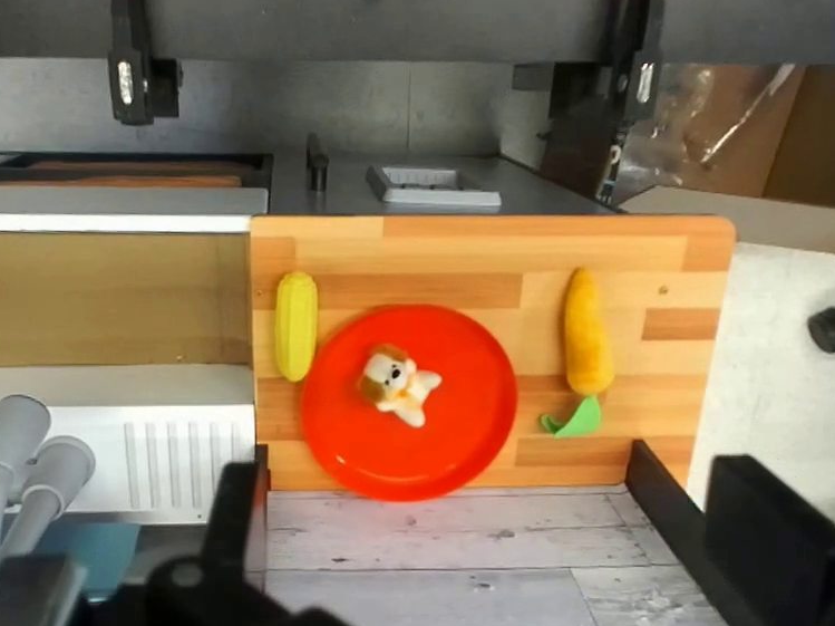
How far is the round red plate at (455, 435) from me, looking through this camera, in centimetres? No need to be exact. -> It's about 68cm away.
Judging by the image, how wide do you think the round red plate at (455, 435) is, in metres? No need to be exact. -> Close to 0.18m.
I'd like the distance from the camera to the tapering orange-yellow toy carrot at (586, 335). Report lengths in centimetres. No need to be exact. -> I'd say 64cm.
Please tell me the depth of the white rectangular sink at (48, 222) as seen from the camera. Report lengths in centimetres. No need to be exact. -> It's 66cm away.
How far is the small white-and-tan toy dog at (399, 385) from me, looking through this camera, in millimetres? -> Its depth is about 623mm.
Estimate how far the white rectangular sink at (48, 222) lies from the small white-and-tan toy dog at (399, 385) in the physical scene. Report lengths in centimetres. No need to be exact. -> Roughly 31cm.
